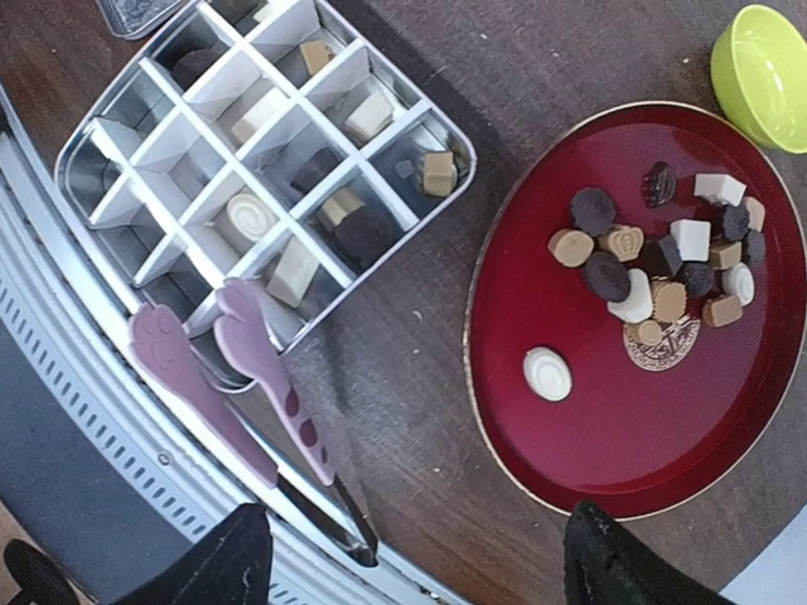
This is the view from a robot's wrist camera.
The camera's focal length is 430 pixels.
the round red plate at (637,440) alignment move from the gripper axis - Right by 0.17 meters, then down by 0.13 meters
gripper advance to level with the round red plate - 0.16 meters
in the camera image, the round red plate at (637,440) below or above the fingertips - Above
